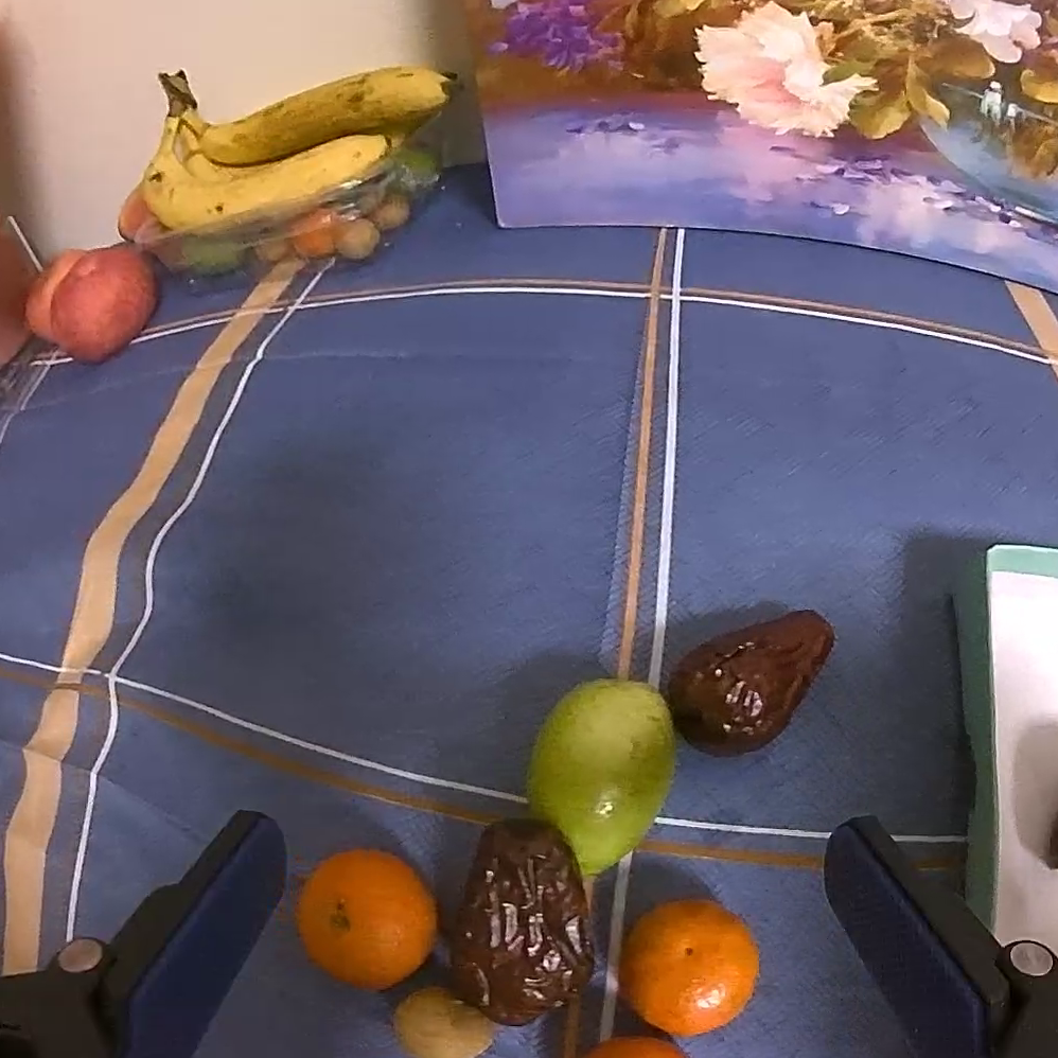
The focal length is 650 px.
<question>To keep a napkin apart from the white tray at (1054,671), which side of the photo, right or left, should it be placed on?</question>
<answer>Left.</answer>
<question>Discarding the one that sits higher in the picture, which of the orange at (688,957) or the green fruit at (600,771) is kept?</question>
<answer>The orange.</answer>
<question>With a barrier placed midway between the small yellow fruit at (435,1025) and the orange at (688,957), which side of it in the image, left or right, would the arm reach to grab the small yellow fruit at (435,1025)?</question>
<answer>Left.</answer>
